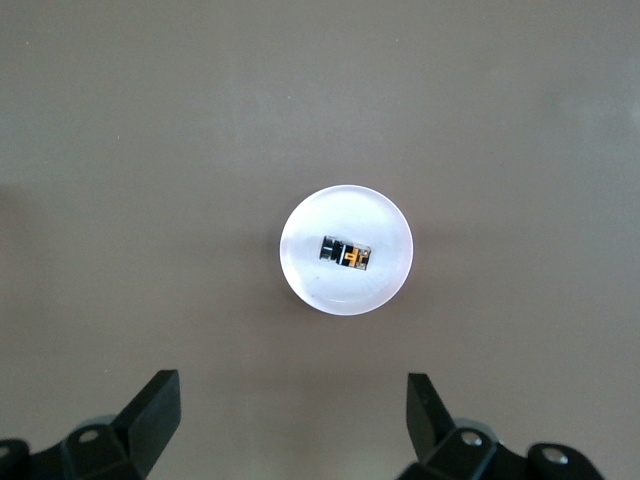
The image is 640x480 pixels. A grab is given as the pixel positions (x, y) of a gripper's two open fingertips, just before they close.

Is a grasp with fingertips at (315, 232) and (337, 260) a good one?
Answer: No

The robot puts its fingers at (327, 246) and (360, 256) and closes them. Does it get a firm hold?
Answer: No

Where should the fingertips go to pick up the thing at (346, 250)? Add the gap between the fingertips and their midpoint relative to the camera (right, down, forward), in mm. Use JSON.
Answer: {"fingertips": [[339, 268], [348, 234]], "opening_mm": 50, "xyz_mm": [30, 14, 547]}

